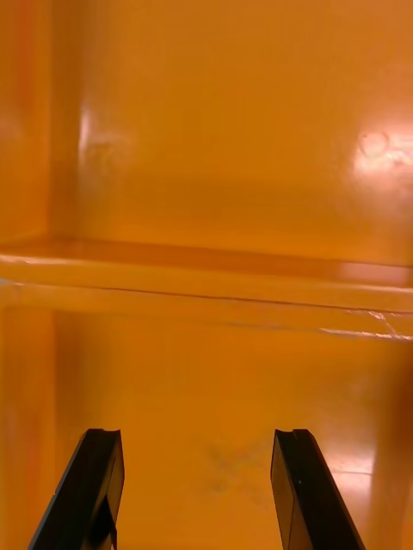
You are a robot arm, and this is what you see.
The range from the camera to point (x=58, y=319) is 26 centimeters.
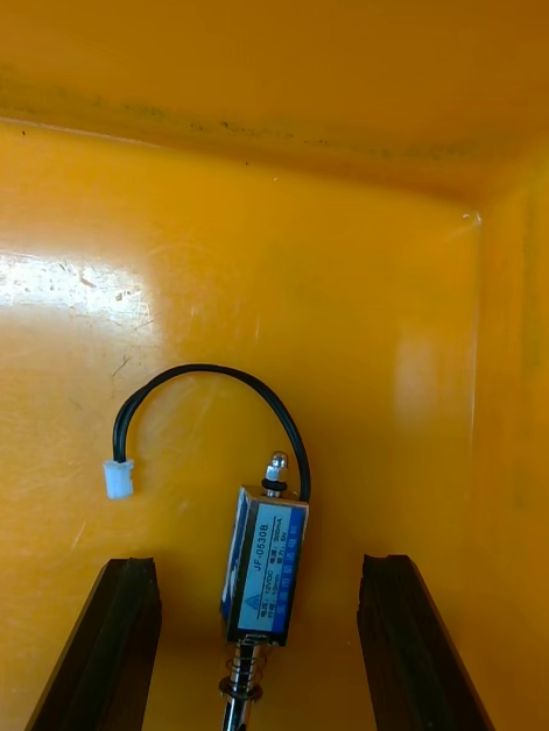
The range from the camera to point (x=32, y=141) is 11 centimeters.
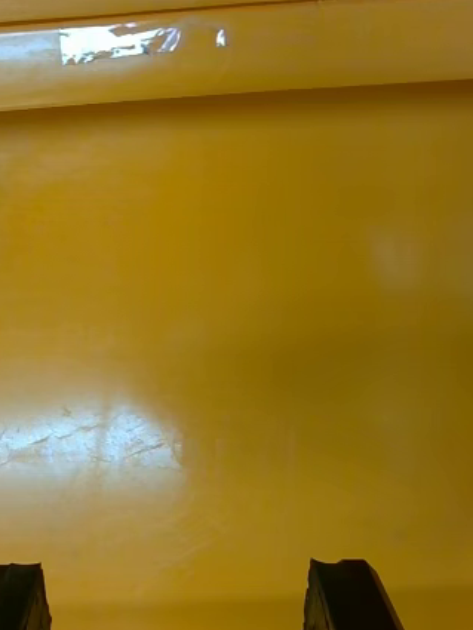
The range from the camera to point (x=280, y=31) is 11 centimeters.
